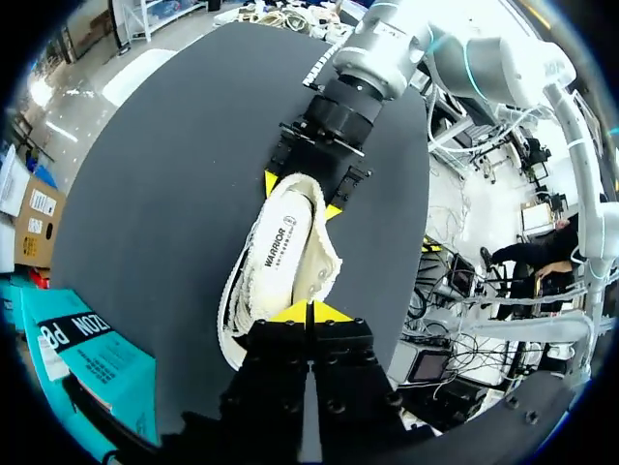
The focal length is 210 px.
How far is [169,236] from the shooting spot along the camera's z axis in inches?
9.24

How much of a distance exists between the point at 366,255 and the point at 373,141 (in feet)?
0.710

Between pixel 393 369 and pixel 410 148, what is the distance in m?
1.089

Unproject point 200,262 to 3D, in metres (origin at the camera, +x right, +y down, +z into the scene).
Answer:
(-0.147, 0.045, 0.241)

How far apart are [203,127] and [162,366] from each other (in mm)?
386

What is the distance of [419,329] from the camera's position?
3.245 feet

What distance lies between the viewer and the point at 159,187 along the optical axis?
241 millimetres

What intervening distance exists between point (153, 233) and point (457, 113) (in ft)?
7.542

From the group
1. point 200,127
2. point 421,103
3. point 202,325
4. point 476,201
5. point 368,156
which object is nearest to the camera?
point 202,325

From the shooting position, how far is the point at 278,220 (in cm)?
25.3

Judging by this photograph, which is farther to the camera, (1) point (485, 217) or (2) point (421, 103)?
(1) point (485, 217)

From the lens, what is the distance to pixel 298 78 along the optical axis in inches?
13.62

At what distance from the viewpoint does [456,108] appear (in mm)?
1361

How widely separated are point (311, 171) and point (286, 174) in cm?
4.0

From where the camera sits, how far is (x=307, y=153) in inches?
12.28

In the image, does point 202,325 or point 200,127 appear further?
point 200,127

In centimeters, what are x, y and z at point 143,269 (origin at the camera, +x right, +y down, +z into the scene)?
(-23.9, 6.0, 21.4)

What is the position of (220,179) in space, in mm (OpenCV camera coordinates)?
(-132, -69, 268)

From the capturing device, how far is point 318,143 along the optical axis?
0.777 ft

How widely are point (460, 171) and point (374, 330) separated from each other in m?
1.925

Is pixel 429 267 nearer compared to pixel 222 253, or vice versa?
pixel 222 253

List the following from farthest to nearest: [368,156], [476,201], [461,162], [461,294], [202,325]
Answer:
[476,201]
[461,162]
[461,294]
[368,156]
[202,325]

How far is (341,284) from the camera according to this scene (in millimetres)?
287
